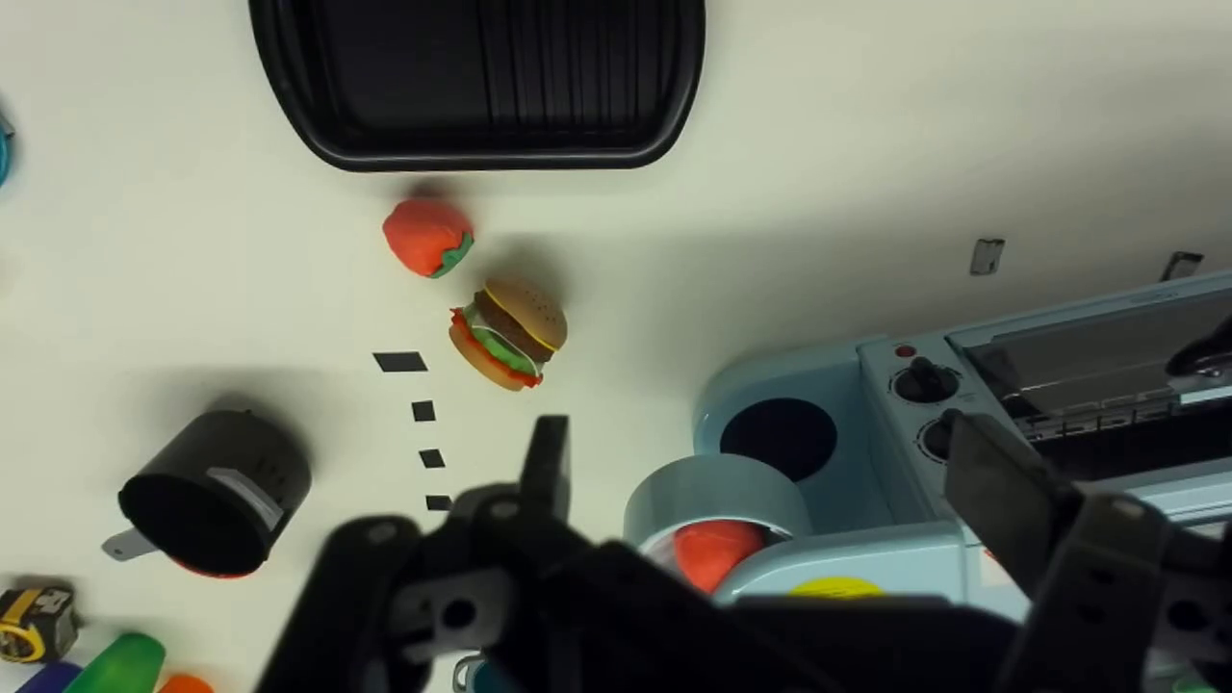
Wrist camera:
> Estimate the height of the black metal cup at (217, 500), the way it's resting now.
90 millimetres
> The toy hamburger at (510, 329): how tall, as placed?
80 millimetres
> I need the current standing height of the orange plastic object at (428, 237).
49 millimetres
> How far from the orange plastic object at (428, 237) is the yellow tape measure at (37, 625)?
608 millimetres
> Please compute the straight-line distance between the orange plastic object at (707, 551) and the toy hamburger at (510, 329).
188 millimetres
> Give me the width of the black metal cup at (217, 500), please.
107 millimetres
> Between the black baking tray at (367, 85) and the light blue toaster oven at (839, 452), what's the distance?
409 millimetres
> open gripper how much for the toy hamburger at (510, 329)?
65 millimetres
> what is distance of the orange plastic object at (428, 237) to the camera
456 millimetres
